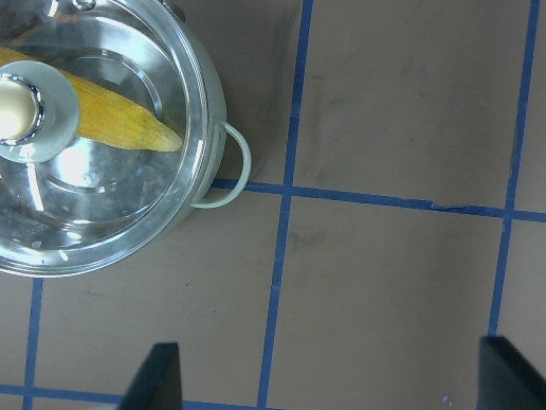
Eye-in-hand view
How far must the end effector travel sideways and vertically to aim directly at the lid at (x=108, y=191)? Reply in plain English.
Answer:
The gripper is lined up with the lid once it moves 17.1 centimeters to the left and 1.4 centimeters up.
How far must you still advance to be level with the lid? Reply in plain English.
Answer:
Measured along the approach axis, the fingertips are short of the lid by 27.2 centimeters.
